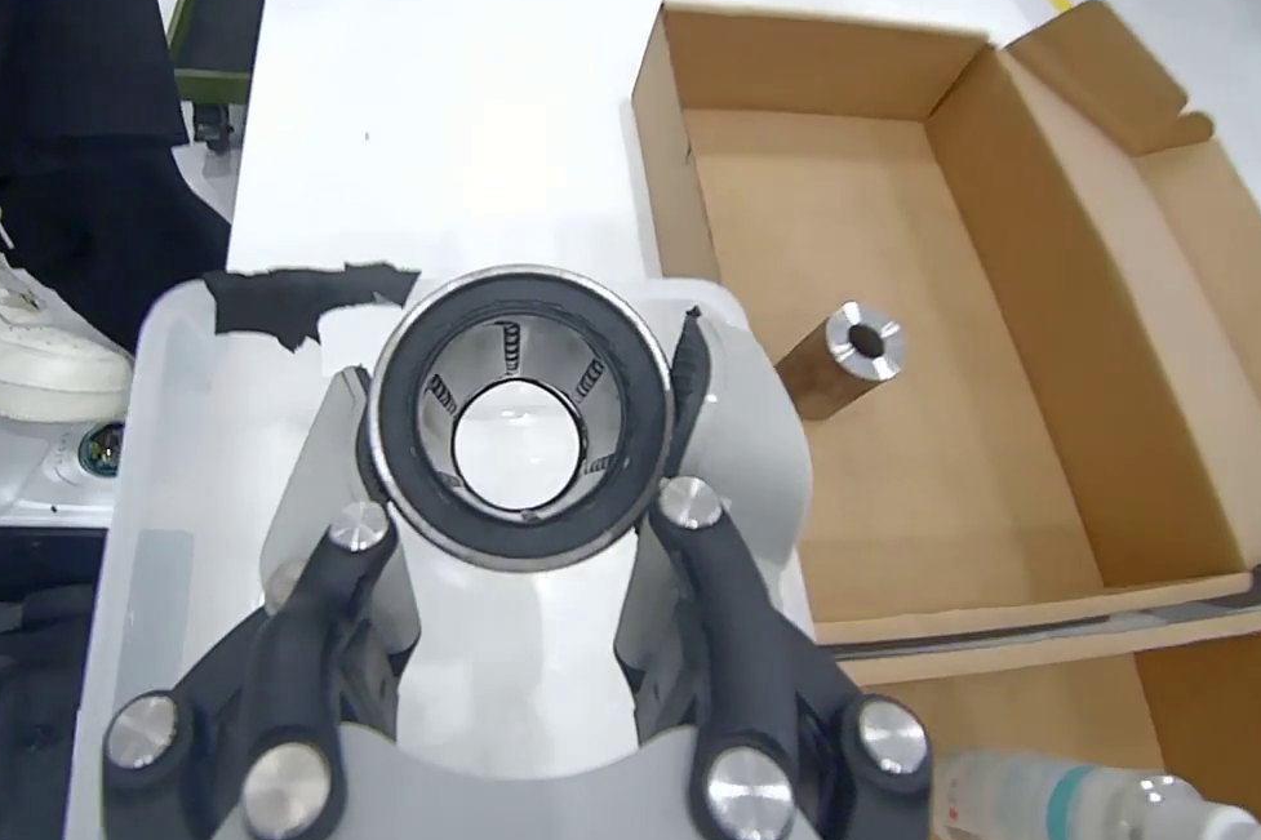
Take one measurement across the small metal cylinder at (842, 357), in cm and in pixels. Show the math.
True size ≈ 3.5 cm
Edge pixels: (822, 325), (864, 393)
Size in pixels = sqrt((864 - 822)^2 + (393 - 325)^2) = 80 px
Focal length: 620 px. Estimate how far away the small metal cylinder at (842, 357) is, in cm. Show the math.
Depth = focal length * true size / size in pixels = 620 * 3.5 / 80 = 27.1 cm
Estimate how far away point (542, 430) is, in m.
0.290
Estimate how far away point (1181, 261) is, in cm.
38.5
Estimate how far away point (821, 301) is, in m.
0.335
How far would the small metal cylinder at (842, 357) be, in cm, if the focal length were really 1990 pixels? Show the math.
Depth = focal length * true size / size in pixels = 1990 * 3.5 / 80 = 87.1 cm
